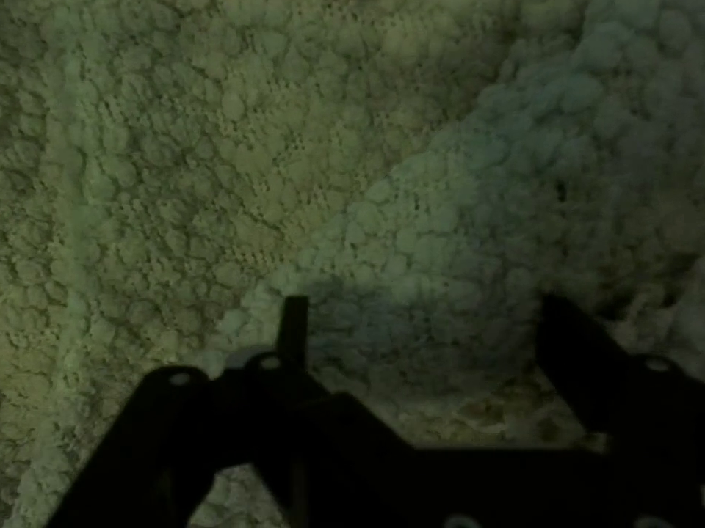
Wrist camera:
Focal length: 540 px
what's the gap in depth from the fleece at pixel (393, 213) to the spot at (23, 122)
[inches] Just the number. 1.1
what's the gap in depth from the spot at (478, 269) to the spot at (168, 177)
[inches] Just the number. 1.6
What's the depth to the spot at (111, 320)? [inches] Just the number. 7.8
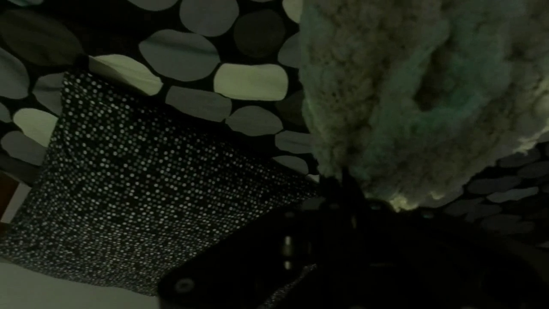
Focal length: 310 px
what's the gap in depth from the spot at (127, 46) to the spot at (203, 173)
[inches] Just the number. 4.1
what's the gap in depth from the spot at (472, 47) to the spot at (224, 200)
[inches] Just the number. 12.2
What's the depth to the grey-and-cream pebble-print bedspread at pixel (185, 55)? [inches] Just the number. 13.3
